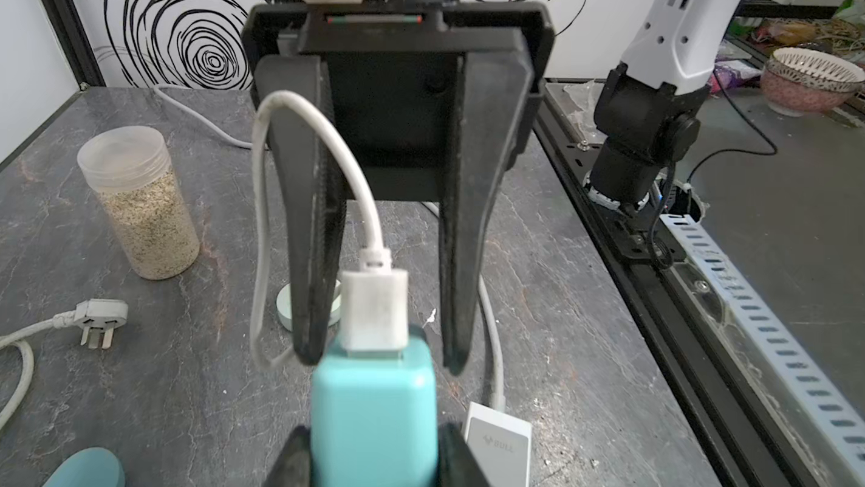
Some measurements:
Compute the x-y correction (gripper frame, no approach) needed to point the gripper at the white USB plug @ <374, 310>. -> Right 0 mm, up 31 mm.
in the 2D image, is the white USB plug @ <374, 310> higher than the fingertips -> Yes.
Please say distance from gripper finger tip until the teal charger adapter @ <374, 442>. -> 18 mm.
